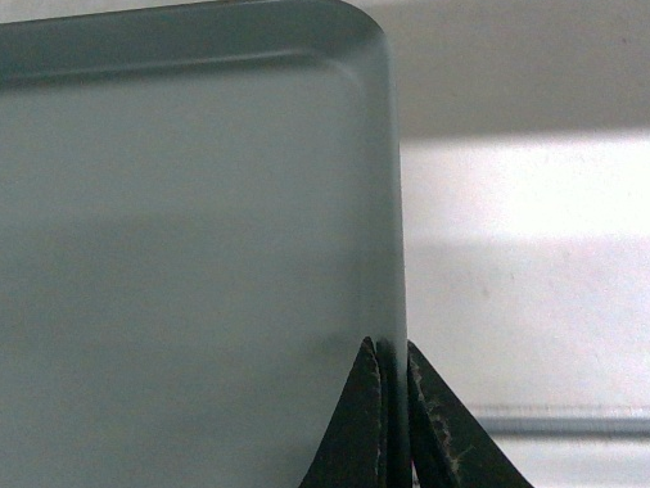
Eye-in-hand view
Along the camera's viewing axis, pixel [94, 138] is 6.1 inches out.
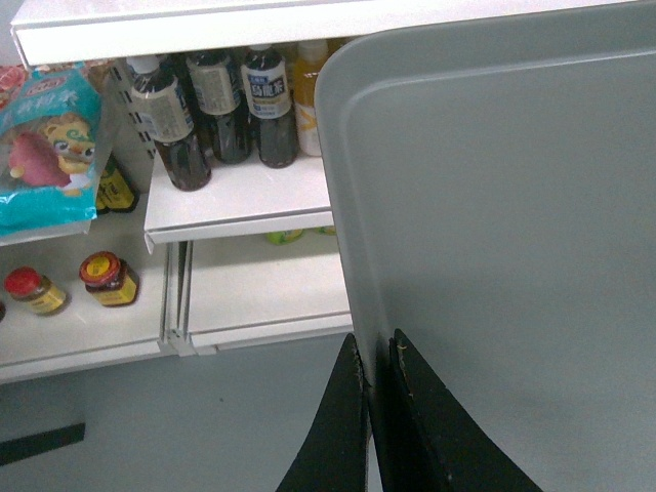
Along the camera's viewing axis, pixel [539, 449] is 3.7 inches out.
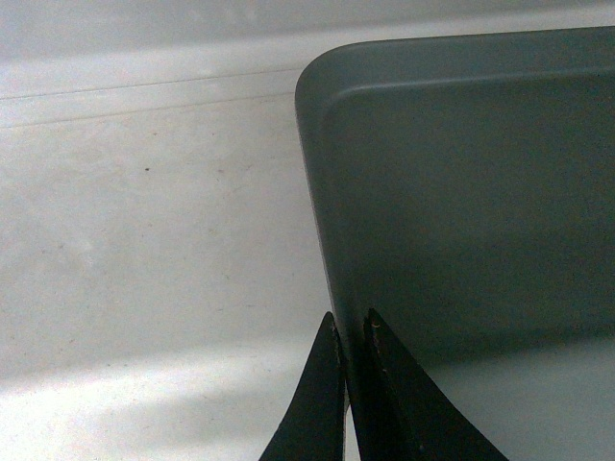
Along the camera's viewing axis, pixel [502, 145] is 5.8 inches out.
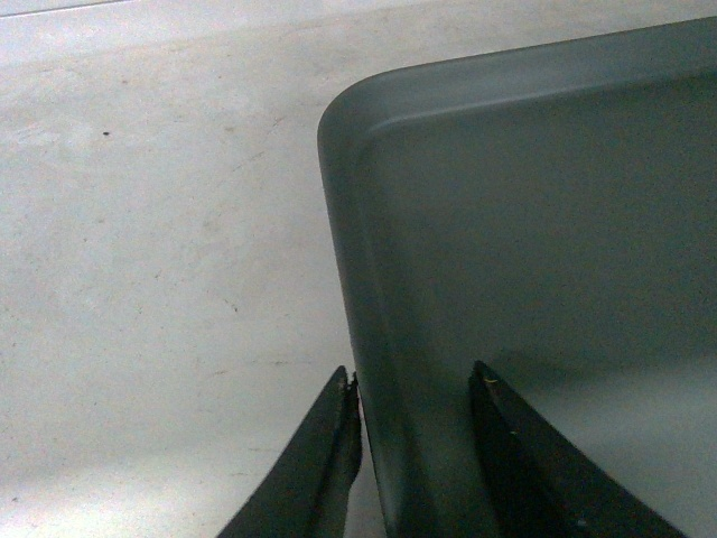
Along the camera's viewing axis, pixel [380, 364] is 4.1 inches out.
